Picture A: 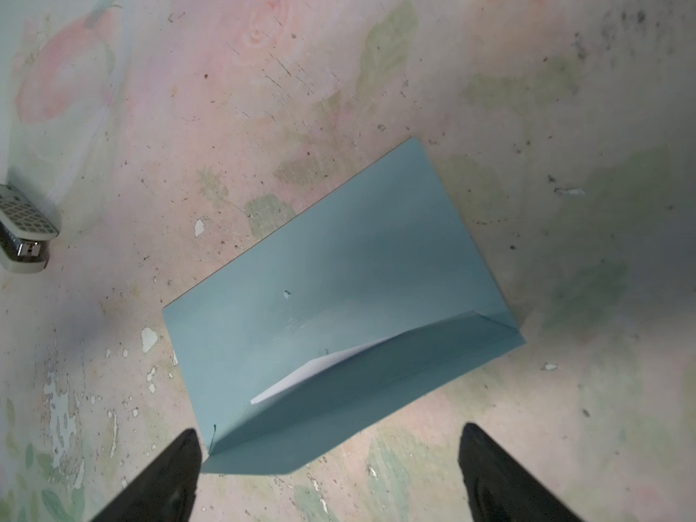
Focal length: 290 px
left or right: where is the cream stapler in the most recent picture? left
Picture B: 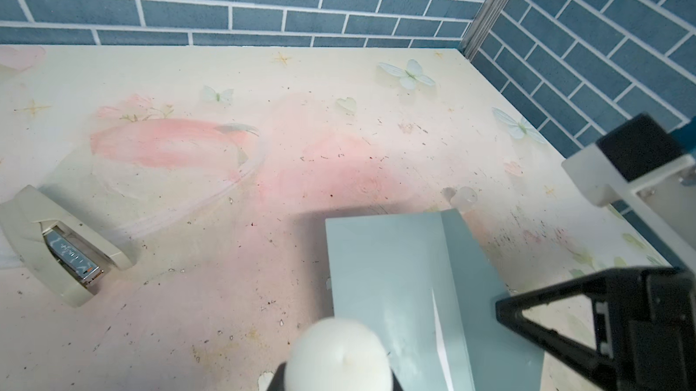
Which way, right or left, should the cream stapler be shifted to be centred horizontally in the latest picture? right
